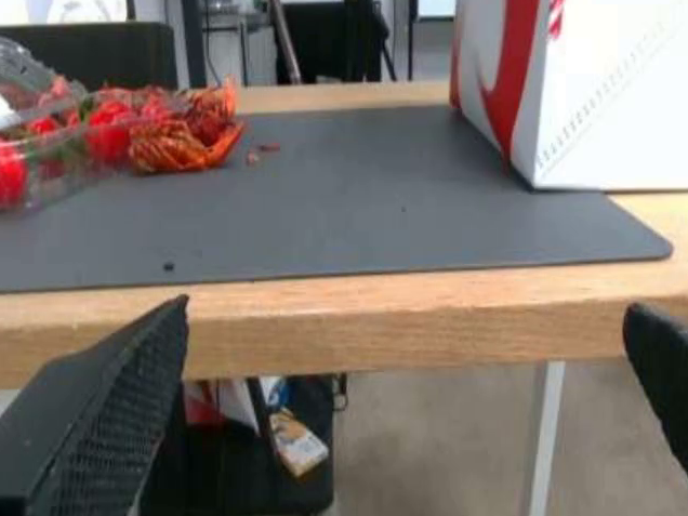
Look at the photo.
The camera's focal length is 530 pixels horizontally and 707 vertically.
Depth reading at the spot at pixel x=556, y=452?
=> 135 centimeters
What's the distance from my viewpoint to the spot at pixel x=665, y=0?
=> 29 centimeters
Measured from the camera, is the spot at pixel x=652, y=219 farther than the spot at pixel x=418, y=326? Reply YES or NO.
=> YES
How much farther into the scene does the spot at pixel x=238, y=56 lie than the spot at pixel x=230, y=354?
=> 167 centimeters
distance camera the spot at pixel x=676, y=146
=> 31 centimeters
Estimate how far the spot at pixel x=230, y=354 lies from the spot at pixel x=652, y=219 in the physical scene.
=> 23 centimeters
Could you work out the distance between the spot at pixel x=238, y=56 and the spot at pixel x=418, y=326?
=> 181 centimeters
